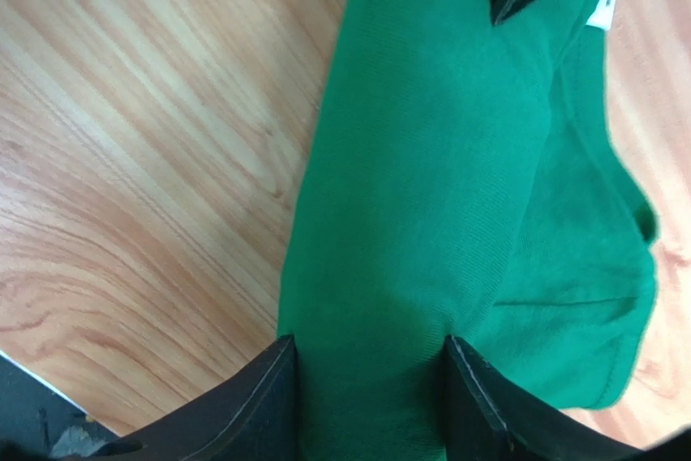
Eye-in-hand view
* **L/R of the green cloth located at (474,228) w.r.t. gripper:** right
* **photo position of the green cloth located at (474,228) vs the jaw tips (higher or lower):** higher
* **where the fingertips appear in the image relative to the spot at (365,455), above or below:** above
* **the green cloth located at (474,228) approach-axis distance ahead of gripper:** 29 mm
